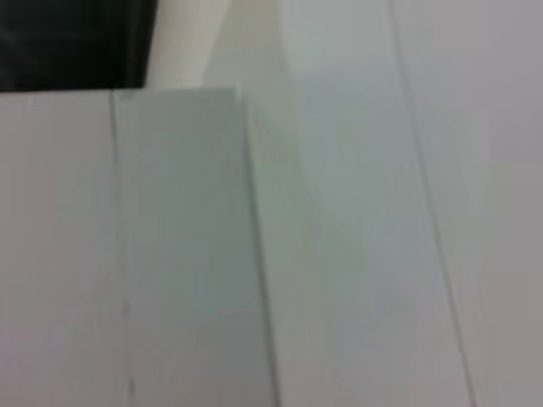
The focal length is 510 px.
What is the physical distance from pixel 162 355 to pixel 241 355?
20.3cm

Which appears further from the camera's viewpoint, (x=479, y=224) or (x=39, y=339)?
(x=39, y=339)

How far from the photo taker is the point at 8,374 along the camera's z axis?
1268 mm

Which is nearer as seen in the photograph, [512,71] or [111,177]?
[512,71]

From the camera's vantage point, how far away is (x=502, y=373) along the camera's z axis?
0.578 meters

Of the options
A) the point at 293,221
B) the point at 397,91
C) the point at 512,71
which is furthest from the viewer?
the point at 293,221

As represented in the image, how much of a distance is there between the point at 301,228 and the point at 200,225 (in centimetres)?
40.8

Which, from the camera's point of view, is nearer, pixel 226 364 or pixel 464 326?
pixel 464 326

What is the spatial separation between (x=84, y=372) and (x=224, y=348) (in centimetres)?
35.1

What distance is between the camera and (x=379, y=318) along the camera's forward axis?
32.80 inches

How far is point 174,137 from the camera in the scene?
1.486m

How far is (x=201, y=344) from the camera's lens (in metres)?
1.354

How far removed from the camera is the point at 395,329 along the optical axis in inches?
31.14

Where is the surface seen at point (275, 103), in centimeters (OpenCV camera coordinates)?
(-0.5, -23.9, 121.0)

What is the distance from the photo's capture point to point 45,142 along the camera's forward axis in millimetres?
1428

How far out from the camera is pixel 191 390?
132.6 centimetres

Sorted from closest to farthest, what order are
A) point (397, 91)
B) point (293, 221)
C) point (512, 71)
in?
point (512, 71)
point (397, 91)
point (293, 221)

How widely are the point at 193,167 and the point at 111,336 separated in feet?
1.650

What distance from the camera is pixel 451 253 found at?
64.5cm

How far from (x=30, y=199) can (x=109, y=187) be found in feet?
0.656

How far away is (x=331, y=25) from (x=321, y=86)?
0.364 ft

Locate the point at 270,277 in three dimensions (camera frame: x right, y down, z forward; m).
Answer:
(-0.019, 0.194, 1.367)

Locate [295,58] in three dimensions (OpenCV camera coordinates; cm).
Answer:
(3.8, -30.3, 106.7)
